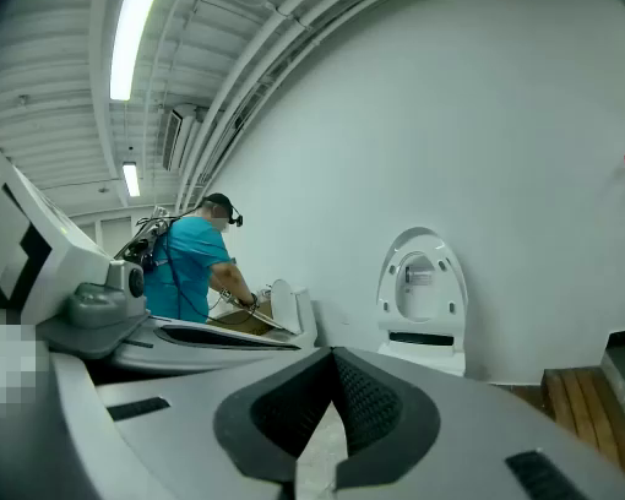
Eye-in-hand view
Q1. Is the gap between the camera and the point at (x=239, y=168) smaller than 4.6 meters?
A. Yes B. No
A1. A

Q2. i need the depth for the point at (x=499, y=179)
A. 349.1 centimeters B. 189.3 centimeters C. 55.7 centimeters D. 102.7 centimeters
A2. C

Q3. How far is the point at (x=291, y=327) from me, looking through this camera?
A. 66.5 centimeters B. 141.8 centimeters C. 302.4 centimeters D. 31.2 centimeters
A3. B

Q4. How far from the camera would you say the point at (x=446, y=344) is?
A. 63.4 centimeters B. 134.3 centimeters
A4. A

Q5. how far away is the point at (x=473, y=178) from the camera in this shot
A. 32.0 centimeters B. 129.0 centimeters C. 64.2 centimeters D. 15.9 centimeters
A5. C

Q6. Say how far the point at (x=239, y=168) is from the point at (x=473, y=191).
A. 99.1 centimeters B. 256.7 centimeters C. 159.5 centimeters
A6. B

